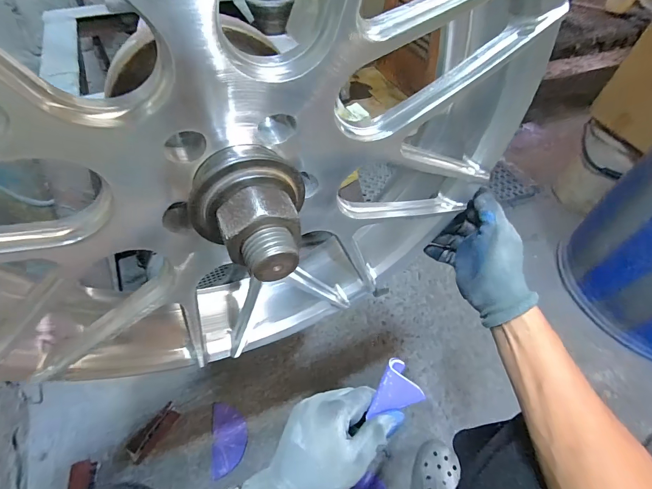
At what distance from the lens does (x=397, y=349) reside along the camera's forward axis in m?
0.908

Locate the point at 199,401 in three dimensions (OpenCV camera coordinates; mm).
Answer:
(-294, 366, 787)

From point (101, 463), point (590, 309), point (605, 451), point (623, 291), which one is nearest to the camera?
point (605, 451)

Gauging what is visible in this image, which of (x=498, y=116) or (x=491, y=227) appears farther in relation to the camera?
(x=491, y=227)

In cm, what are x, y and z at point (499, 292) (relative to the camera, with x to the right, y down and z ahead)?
(18.5, 5.1, 36.0)

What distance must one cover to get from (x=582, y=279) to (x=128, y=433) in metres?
1.231

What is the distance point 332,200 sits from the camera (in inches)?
13.10

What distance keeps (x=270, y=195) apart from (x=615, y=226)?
100.8cm

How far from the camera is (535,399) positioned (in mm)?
337

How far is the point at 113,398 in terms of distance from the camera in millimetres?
746

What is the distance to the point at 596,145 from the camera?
1.092 meters

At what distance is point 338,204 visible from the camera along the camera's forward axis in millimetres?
338

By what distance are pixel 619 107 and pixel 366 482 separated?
1.258 metres

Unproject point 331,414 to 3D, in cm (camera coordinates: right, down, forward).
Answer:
(0.5, 17.0, 33.9)

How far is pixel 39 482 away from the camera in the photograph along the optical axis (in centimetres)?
68.5

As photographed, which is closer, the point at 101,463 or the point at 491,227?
the point at 491,227

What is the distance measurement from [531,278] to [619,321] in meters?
0.286

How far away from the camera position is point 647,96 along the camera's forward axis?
37.37 inches

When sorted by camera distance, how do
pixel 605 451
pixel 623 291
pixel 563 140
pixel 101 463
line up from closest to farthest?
pixel 605 451 < pixel 101 463 < pixel 623 291 < pixel 563 140

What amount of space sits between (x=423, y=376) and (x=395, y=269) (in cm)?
31.1

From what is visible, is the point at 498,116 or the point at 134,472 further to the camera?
the point at 134,472

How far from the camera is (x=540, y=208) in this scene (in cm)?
119.6

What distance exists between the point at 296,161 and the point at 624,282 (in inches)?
39.40
